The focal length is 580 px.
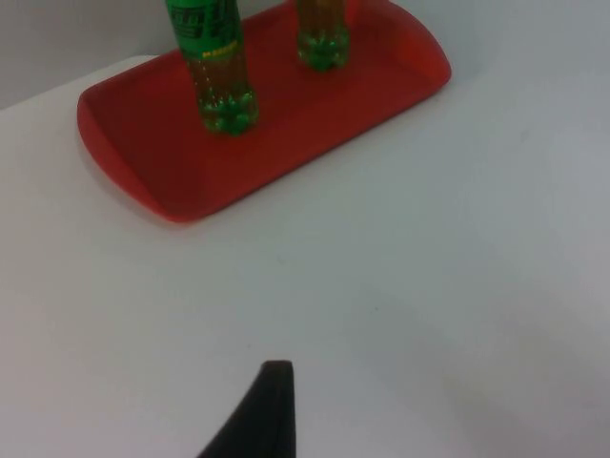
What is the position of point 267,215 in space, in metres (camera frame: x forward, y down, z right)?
(0.540, -0.023, -0.038)

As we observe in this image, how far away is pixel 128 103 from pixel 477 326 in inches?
17.75

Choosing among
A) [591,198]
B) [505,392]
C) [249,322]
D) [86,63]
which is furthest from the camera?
[86,63]

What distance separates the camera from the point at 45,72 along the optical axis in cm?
68.3

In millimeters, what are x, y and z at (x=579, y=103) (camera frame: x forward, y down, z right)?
(597, -137, 273)

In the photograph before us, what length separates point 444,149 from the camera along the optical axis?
573 mm

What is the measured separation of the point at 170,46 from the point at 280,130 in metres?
0.24

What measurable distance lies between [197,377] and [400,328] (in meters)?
0.16

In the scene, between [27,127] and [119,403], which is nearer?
[119,403]

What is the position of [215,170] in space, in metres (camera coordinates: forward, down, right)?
(0.579, -0.068, -0.092)

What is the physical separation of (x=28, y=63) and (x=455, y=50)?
0.49 m

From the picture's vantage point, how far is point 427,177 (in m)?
0.55

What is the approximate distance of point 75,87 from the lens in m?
0.70

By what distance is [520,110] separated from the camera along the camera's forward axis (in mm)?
599

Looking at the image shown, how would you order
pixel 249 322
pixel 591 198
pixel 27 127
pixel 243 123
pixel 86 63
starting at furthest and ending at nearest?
pixel 86 63 > pixel 27 127 > pixel 243 123 > pixel 591 198 > pixel 249 322

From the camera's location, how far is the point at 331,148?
1.920ft

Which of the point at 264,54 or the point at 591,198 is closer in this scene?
the point at 591,198

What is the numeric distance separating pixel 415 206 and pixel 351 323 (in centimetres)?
13.6

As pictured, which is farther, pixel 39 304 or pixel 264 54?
pixel 264 54

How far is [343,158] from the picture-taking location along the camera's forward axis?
1.899 feet

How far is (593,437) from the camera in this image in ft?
1.27

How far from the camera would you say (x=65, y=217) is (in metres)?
0.56

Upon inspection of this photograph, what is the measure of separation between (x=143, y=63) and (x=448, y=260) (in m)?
0.43
